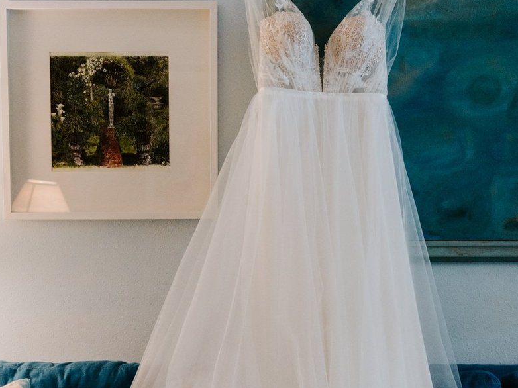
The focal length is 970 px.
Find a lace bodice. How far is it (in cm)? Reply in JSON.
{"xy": [342, 48], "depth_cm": 244.0}
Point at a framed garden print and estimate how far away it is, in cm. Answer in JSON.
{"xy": [111, 106], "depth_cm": 269.1}
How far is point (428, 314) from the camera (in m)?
2.421
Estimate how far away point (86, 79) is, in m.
2.689
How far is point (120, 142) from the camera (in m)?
2.701
